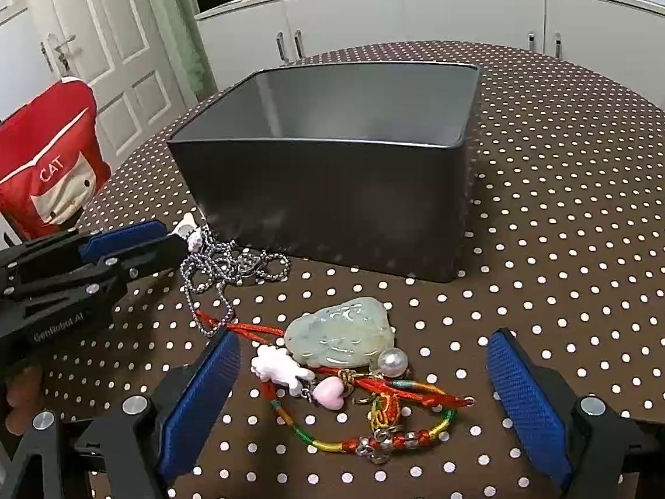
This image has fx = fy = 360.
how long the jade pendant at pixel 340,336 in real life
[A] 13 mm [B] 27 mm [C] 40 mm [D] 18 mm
[C] 40 mm
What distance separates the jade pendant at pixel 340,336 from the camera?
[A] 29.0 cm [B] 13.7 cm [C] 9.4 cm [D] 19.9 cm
[B] 13.7 cm
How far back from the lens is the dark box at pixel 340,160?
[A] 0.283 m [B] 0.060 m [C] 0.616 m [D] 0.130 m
[D] 0.130 m
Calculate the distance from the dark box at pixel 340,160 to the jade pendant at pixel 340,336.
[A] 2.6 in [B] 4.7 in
[A] 2.6 in
